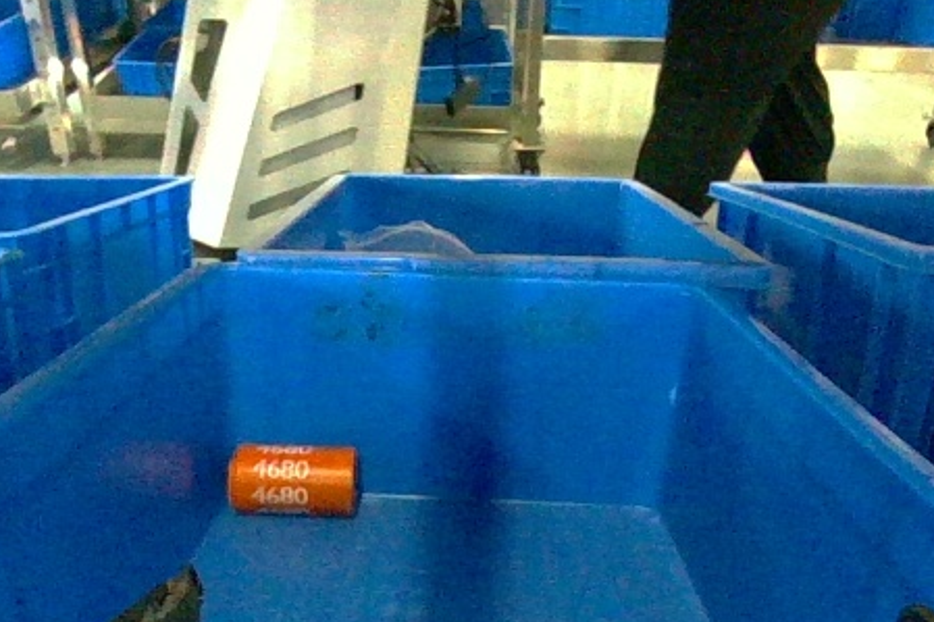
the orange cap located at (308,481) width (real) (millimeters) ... 42
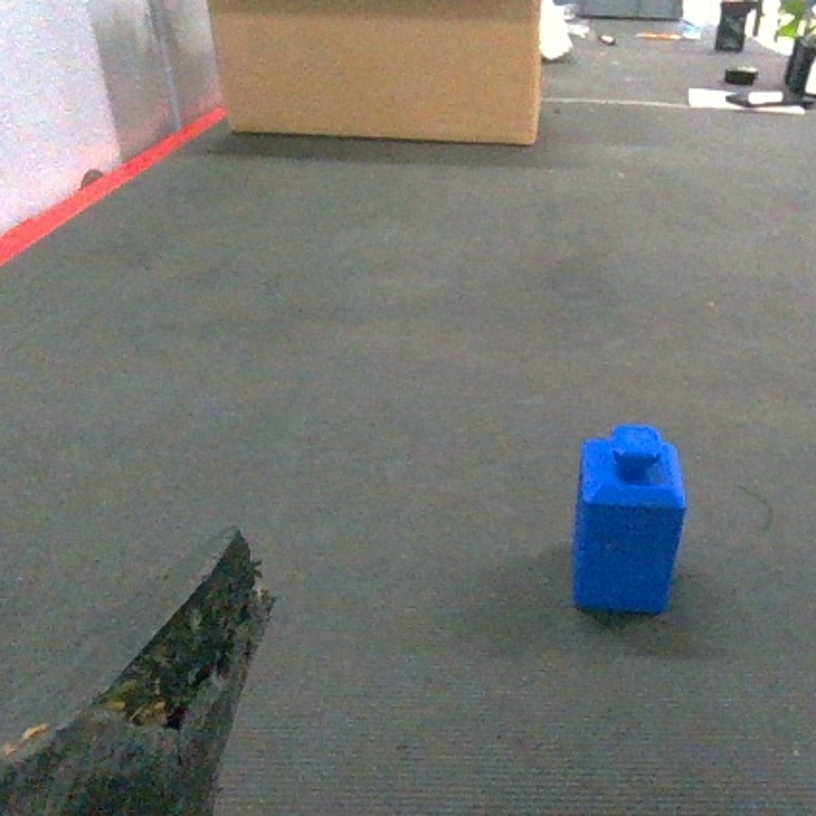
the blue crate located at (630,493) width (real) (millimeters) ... 46
